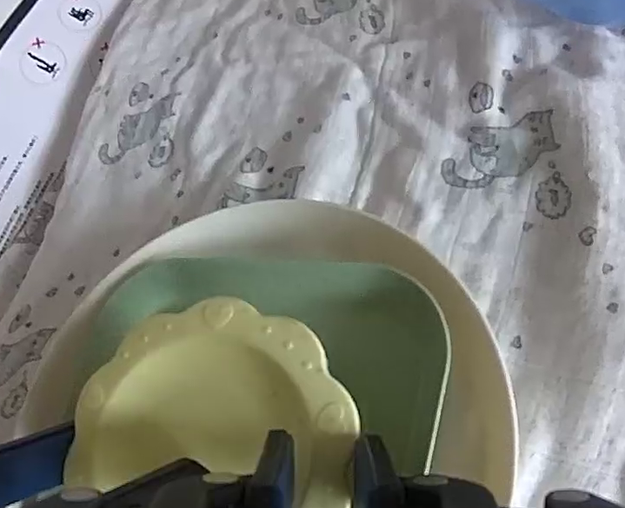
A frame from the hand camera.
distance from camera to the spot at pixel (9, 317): 300 millimeters.
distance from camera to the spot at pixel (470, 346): 175 millimeters.
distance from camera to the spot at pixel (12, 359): 281 millimeters.
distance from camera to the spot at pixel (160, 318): 184 millimeters.
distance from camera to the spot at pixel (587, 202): 203 millimeters.
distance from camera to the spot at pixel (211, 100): 306 millimeters.
